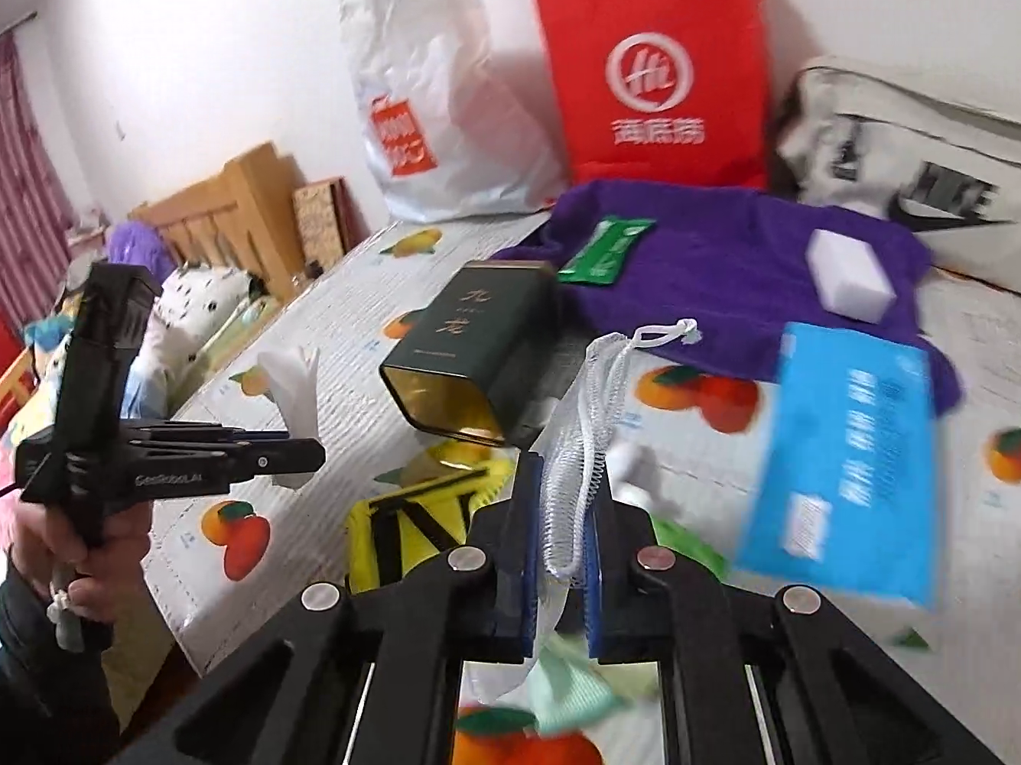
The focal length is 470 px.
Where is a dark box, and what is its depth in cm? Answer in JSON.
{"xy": [464, 373], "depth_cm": 25.9}
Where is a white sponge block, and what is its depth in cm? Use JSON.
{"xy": [850, 280], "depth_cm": 29.7}
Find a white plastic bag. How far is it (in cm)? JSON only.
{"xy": [451, 145], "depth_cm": 47.2}
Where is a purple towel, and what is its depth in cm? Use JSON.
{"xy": [723, 259], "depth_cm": 39.6}
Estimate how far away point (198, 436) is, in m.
0.215
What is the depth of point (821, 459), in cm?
17.8
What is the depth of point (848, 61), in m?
0.329
